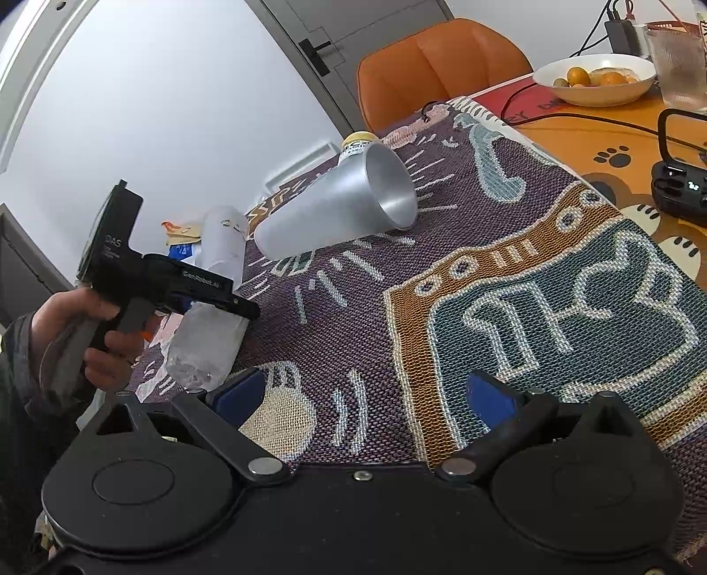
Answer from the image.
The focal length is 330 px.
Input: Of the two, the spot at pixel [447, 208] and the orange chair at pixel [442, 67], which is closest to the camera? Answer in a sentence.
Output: Of the spot at pixel [447, 208] and the orange chair at pixel [442, 67], the lower depth value goes to the spot at pixel [447, 208].
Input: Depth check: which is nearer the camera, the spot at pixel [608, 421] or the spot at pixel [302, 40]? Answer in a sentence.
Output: Looking at the spot at pixel [608, 421] and the spot at pixel [302, 40], the camera sits closer to the spot at pixel [608, 421].
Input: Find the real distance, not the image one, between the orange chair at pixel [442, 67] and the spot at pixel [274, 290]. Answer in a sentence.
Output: distance from the orange chair at pixel [442, 67] to the spot at pixel [274, 290] is roughly 0.755 m
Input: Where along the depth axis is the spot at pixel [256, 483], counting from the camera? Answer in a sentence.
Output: The spot at pixel [256, 483] sits 0.051 m from the camera.
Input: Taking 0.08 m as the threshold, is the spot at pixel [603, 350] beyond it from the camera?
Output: yes
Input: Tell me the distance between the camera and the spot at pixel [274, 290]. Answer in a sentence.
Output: The range from the camera to the spot at pixel [274, 290] is 0.369 m.
